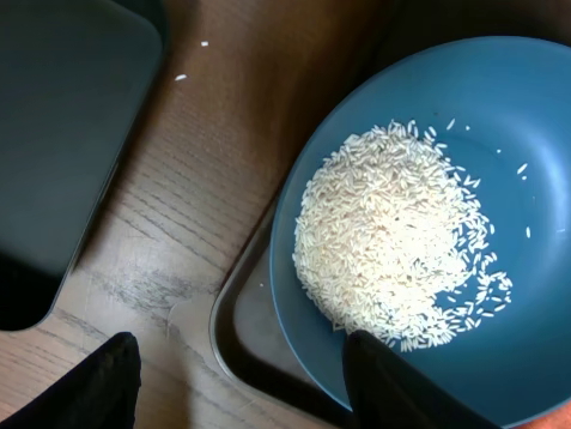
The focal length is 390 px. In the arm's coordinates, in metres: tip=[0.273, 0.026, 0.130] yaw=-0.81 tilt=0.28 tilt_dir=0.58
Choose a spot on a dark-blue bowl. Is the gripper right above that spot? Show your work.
Dark-blue bowl: pixel (520, 88)
Going straight down, the gripper lands at: (229, 227)
Offset right in the image: about 0.146 m
Offset up in the image: about 0.078 m
Image right, in the arm's axes = (cos(yaw), sin(yaw)) = (cos(-0.81), sin(-0.81)) = (0.689, -0.724)
Image up, in the arm's axes = (-sin(yaw), cos(yaw)) = (0.724, 0.689)
Move = offset right * image right + offset up * image up = 0.146 * (0.689, -0.724) + 0.078 * (0.724, 0.689) = (0.157, -0.052) m
Target = tip + move = (0.273, 0.026) + (0.157, -0.052) = (0.430, -0.026) m
Distance to move = sqrt(0.157^2 + (-0.052)^2) = 0.165 m
Lined up (within 0.02 m)? 0.165 >= 0.02, so no
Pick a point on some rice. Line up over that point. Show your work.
Rice: pixel (389, 212)
Going straight down, the gripper lands at: (229, 227)
Offset right in the image: about 0.091 m
Offset up in the image: about 0.011 m
Image right, in the arm's axes = (cos(yaw), sin(yaw)) = (cos(-0.81), sin(-0.81)) = (0.689, -0.724)
Image up, in the arm's axes = (-sin(yaw), cos(yaw)) = (0.724, 0.689)
Move = offset right * image right + offset up * image up = 0.091 * (0.689, -0.724) + 0.011 * (0.724, 0.689) = (0.071, -0.058) m
Target = tip + move = (0.273, 0.026) + (0.071, -0.058) = (0.344, -0.032) m
Distance to move = sqrt(0.071^2 + (-0.058)^2) = 0.092 m
Lined up to begin with (within 0.02 m)? 0.092 >= 0.02, so no
